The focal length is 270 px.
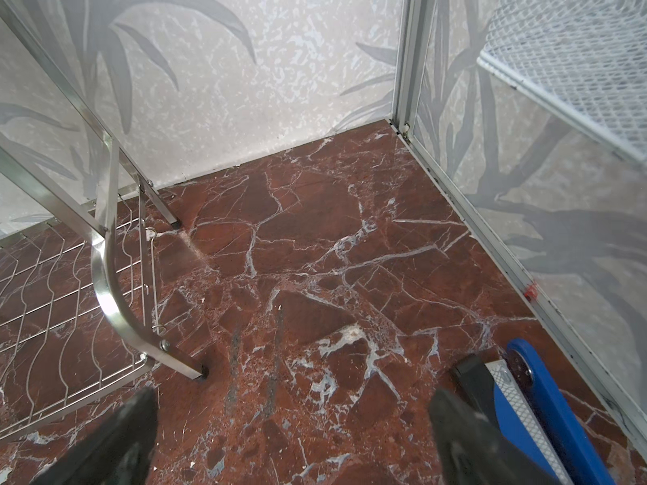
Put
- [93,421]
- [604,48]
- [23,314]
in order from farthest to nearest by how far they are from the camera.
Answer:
[23,314]
[93,421]
[604,48]

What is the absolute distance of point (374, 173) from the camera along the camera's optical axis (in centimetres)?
43.1

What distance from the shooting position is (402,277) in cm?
33.0

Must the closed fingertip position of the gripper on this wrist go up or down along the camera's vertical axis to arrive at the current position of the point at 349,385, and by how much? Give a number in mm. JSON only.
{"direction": "down", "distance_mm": 79}

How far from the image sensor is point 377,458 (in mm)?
237

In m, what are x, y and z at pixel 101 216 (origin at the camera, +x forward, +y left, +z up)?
(0.215, 0.193, 0.021)

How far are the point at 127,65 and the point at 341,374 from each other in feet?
1.565

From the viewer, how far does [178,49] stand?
1.214 feet

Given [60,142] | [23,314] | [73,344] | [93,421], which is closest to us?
[93,421]

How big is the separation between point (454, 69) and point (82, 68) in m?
0.517

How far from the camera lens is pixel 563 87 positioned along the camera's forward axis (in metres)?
0.162

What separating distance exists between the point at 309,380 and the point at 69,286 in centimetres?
38.1

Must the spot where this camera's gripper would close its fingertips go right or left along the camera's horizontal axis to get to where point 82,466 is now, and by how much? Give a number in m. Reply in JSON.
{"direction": "left", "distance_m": 0.042}

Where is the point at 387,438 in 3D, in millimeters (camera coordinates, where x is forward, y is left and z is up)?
(244, -54, -160)

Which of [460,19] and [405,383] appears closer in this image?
[405,383]

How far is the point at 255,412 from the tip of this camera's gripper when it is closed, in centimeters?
20.5

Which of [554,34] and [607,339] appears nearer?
[554,34]

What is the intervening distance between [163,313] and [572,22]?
42.7cm

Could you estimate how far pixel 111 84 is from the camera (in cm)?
37.1

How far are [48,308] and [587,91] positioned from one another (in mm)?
581

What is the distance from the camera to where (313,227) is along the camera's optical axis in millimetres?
383

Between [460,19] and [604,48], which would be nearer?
[604,48]

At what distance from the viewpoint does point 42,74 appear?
33.6cm

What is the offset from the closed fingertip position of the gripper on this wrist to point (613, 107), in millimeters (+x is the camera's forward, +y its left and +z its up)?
(54, -147, 111)

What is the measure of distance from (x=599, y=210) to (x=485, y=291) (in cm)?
11.1

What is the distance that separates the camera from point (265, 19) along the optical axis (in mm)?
380

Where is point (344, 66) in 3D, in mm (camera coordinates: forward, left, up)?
(459, -31, 270)
